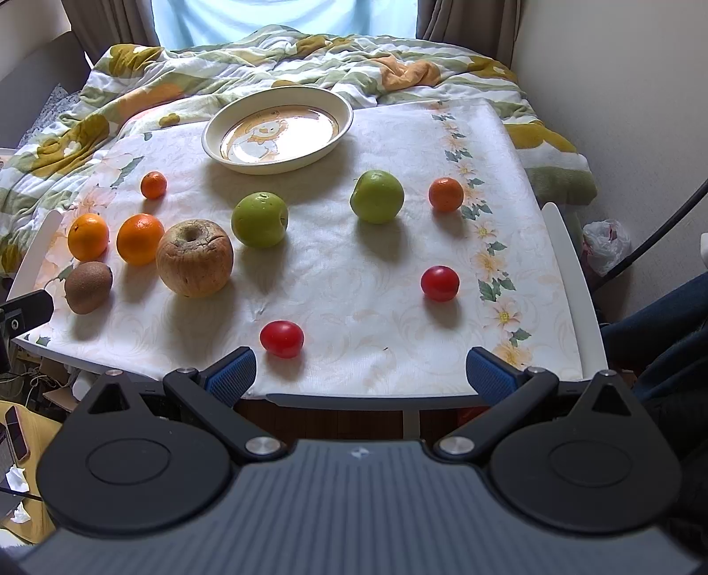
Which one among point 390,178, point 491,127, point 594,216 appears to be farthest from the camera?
point 594,216

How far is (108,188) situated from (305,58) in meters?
0.914

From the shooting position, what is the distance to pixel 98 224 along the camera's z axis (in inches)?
11.48

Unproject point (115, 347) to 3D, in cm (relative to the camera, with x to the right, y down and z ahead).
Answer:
(-23.4, 7.3, 24.9)

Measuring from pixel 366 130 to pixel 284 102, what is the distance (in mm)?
140

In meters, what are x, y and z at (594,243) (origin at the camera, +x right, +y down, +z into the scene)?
(0.590, -0.072, 0.667)

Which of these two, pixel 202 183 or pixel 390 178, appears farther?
pixel 202 183

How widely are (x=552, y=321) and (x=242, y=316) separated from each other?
277mm

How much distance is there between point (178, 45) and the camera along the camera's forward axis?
48.60 inches

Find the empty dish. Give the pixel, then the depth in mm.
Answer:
(278, 129), 414 mm

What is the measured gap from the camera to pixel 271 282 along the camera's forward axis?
0.291 m

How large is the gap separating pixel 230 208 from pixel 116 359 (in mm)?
203

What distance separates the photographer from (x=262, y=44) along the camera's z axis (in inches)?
40.04

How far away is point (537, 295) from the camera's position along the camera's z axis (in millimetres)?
278

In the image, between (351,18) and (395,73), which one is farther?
(351,18)

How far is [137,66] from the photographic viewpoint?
0.801 metres

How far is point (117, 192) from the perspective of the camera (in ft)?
1.200

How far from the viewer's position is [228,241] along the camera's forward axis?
268 mm

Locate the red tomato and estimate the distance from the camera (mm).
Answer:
[282, 339], 240 mm
